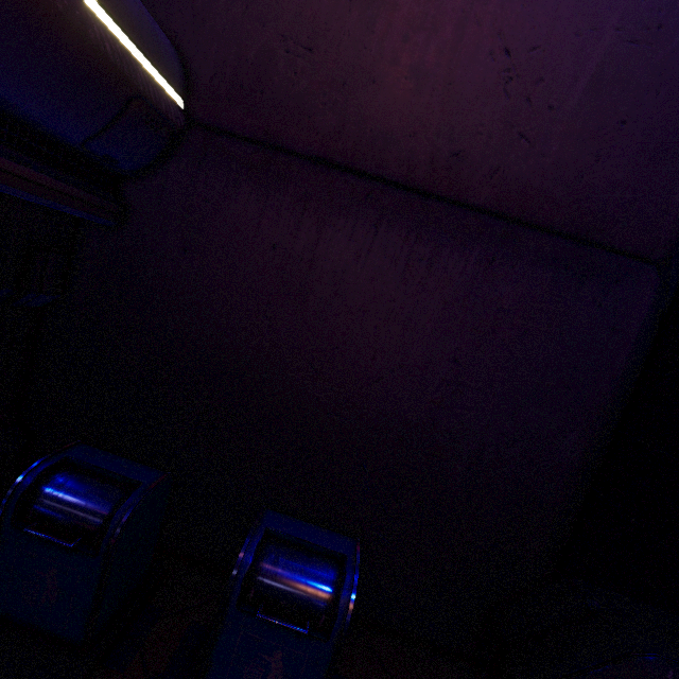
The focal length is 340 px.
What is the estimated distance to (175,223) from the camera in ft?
10.3

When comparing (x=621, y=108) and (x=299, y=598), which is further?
(x=621, y=108)

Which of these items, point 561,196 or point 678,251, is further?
point 678,251

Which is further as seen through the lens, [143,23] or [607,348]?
[607,348]

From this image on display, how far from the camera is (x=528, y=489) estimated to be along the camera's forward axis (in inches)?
123

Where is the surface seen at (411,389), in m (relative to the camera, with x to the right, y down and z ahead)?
(0.66, 0.46, 3.12)

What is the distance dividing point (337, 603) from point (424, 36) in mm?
4378

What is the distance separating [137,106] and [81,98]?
0.41 m

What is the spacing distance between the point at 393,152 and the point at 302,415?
2.50 m

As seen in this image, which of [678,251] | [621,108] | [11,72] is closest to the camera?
[11,72]

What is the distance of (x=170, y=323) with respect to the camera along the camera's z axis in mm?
3236

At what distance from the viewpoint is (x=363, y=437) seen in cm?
320

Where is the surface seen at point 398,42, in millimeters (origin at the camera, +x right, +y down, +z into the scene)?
(496, -2499, 2861)

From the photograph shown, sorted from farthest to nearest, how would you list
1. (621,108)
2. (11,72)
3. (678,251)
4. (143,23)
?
1. (678,251)
2. (621,108)
3. (143,23)
4. (11,72)

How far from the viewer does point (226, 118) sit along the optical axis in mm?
3035

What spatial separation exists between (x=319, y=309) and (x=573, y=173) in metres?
2.43

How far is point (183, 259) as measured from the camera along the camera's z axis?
3.17m

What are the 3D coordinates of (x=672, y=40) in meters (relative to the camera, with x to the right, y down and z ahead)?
(2.65, -2.38, 2.71)

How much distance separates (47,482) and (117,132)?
2.63 metres

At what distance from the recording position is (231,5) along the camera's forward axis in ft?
9.62

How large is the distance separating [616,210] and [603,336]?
107cm

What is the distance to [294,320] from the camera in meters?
3.14

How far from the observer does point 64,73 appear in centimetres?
202
